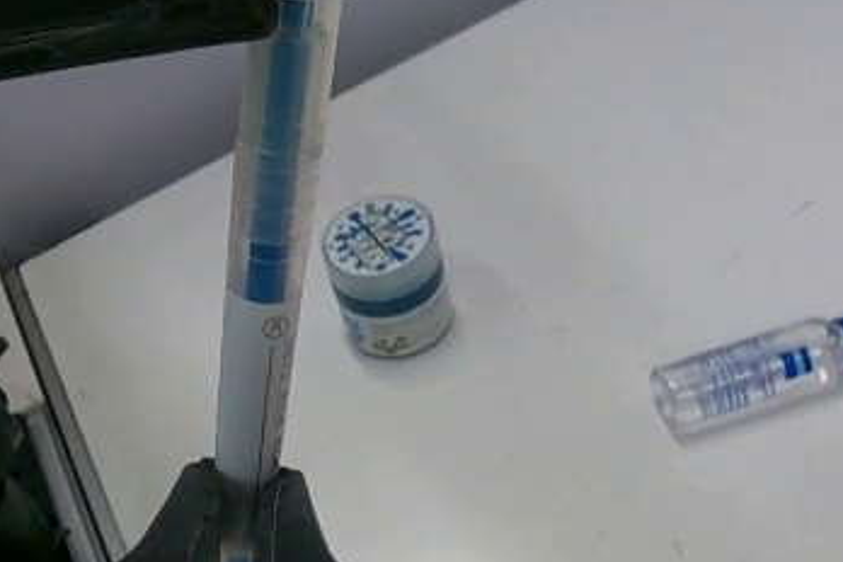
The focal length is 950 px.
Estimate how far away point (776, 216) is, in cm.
54.1
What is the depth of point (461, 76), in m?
0.697
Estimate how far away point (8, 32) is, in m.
0.107
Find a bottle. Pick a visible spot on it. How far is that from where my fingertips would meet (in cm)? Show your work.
Where the fingertips would meet: pixel (245, 491), depth ≈ 14.9 cm
Bottle: pixel (723, 386), depth ≈ 45.7 cm
Ahead = object depth - fingertip depth = 45.7 - 14.9 = 30.8 cm
Right of the fingertips ≈ 21.9 cm
Down from the fingertips ≈ -1.0 cm
Total distance = √(ahead² + right² + down²) = √(30.8² + 21.9² + (-1.0)²) = 37.8 cm
